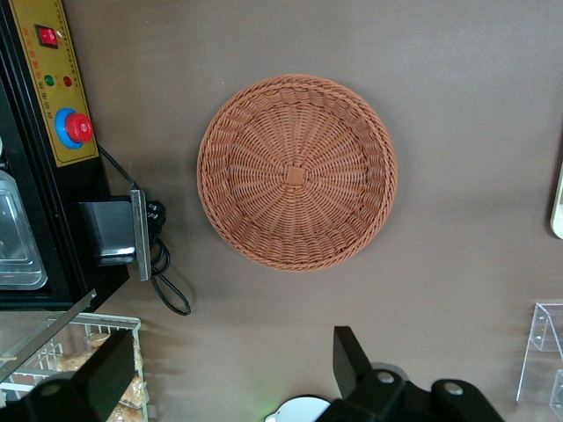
Is the spot at pixel 400,55 more in the foreground than the spot at pixel 398,246?
Answer: Yep.
State how much farther from the camera the spot at pixel 288,326 is than the spot at pixel 410,98. Report lengths in cm. Just the number.
Answer: 15.5
Work out whether the spot at pixel 88,396 or the spot at pixel 507,322 is the more distant one.
Answer: spot at pixel 507,322
For the log: distance between the spot at pixel 288,326 and the spot at pixel 410,98? Report lengths in cm. Just the number.
Answer: 44.9
Find the distance between the spot at pixel 264,338 and the camera. Report lengths in cm. Just the number.
Answer: 66.6
What's the distance between the spot at pixel 88,396 and the spot at pixel 398,246? Report lengths in cm. Just the number.
Answer: 53.2
